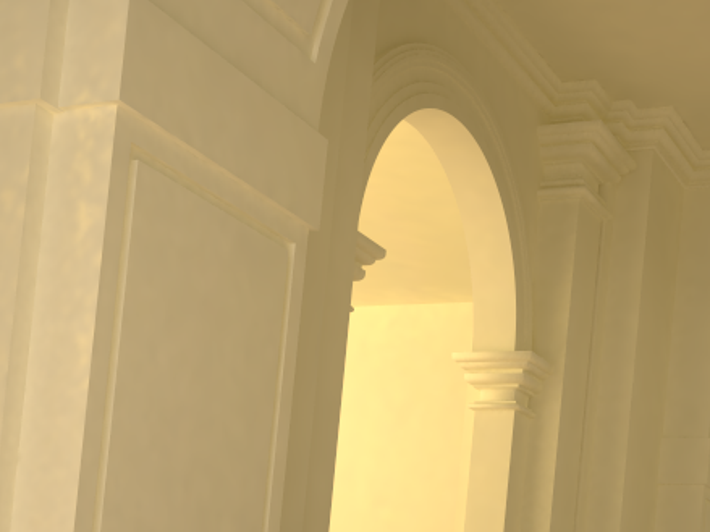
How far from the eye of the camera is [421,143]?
14277mm

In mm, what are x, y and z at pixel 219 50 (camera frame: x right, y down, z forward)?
(-547, -840, 6177)

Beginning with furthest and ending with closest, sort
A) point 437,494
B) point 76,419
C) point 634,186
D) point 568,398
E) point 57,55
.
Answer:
point 437,494, point 634,186, point 568,398, point 57,55, point 76,419

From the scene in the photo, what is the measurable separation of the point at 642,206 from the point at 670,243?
73cm

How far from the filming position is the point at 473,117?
1095cm

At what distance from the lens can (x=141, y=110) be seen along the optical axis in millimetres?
5629

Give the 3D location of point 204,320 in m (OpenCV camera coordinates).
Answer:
(-0.61, 0.22, 5.94)

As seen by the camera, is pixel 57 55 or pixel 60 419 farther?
pixel 57 55

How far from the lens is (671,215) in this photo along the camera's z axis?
13.3 meters

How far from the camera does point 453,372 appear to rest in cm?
1926

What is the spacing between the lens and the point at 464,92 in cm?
1087

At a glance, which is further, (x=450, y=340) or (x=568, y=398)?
(x=450, y=340)

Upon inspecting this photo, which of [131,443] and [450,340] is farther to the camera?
[450,340]

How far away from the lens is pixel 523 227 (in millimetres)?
11731

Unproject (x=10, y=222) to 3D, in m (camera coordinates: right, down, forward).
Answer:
(-1.28, -0.15, 5.52)

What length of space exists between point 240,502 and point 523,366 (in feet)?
18.4

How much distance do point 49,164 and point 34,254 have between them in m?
0.35

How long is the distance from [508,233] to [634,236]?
5.49ft

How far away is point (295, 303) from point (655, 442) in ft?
23.0

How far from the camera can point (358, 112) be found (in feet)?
28.9

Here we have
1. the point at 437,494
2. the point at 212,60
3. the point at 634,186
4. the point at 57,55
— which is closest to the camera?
the point at 57,55

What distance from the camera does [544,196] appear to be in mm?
12207

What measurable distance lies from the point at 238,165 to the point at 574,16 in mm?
5714
